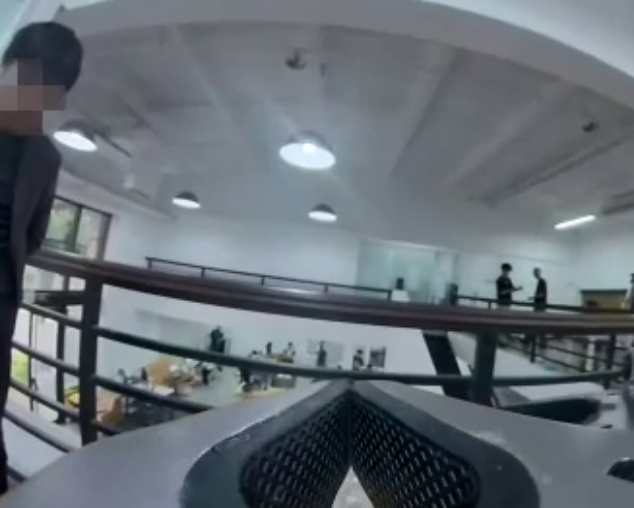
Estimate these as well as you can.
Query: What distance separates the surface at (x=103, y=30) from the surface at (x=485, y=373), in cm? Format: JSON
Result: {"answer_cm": 224.4}
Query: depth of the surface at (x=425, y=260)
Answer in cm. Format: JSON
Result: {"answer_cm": 566.5}
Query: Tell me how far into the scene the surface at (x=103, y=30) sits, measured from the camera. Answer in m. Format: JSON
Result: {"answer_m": 1.105}
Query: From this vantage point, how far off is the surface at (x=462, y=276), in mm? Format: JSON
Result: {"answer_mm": 5536}
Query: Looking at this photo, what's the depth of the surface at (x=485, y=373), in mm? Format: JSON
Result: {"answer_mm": 797}
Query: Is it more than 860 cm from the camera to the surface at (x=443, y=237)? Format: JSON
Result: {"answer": false}
